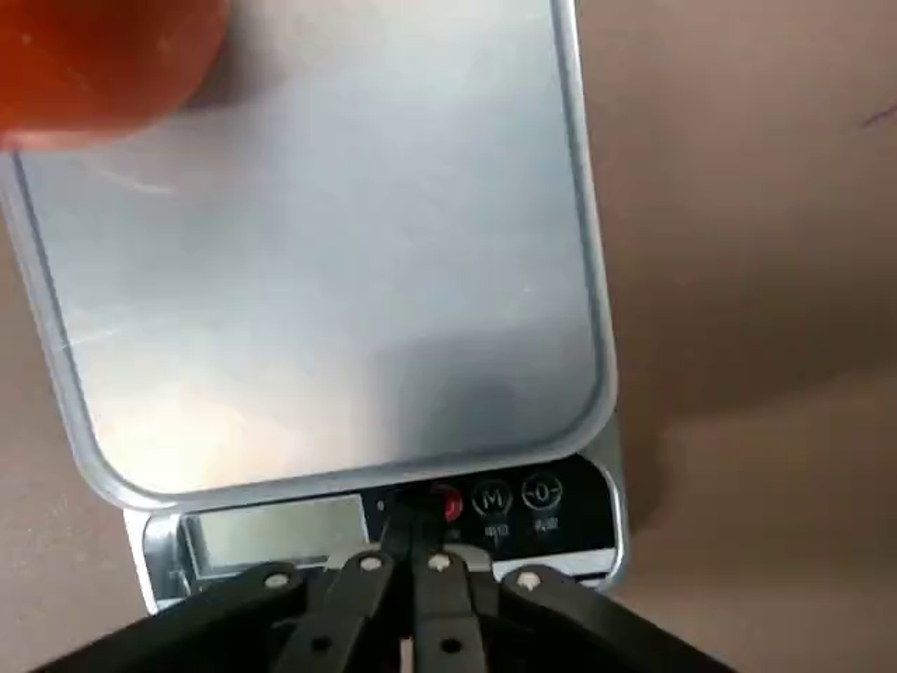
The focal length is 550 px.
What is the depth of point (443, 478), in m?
0.159
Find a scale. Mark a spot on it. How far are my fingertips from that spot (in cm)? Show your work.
Where the fingertips would meet: pixel (422, 520), depth ≈ 15.6 cm
Scale: pixel (318, 295), depth ≈ 13.7 cm
Forward = object depth − fingertip depth = 13.7 − 15.6 = -1.9 cm
Right of the fingertips ≈ -2.5 cm
Down from the fingertips ≈ -6.3 cm
Straight-line distance = √(forward² + right² + down²) = √((-1.9)² + (-2.5)² + (-6.3)²) = 7.0 cm
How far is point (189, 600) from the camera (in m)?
0.097
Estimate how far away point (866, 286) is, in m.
0.168
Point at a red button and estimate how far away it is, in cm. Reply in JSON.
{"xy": [446, 490], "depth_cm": 16.0}
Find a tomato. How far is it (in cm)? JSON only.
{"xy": [91, 69], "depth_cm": 8.8}
